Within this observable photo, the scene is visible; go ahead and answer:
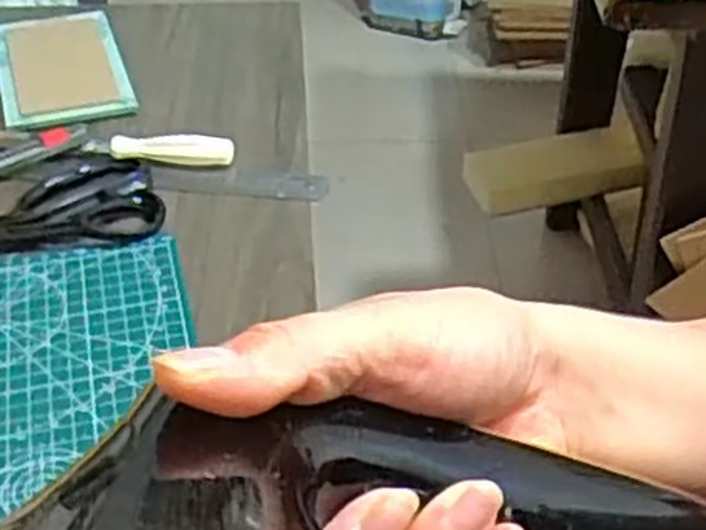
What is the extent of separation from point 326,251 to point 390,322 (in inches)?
58.03

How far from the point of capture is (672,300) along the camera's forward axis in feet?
3.677

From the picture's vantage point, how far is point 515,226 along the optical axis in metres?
1.837

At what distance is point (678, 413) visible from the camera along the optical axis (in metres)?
0.317

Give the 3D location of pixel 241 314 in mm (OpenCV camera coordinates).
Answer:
(-61, 27, 554)

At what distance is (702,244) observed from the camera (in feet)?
3.572

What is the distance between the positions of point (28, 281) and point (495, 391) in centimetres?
38.7

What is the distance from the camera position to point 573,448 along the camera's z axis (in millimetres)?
286

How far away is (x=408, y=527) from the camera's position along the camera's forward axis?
0.231 meters

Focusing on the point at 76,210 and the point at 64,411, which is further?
the point at 76,210

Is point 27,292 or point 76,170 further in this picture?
point 76,170

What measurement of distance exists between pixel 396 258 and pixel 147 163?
44.92 inches

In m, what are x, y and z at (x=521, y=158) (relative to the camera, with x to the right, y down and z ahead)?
(0.271, -0.171, 1.591)

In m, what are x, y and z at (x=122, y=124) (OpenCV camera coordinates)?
(-0.158, -0.097, 0.695)

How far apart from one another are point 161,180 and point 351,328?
43.6cm

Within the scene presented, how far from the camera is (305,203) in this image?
2.073 ft

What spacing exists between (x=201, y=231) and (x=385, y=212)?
1.223 m

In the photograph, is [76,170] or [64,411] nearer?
[64,411]

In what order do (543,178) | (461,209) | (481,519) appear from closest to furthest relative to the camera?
(481,519), (543,178), (461,209)

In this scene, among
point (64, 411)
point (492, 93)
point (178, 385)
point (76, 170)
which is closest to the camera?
point (178, 385)

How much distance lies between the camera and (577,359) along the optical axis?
28.8cm

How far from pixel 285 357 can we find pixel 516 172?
1.396 m

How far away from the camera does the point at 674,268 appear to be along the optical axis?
1.113 meters
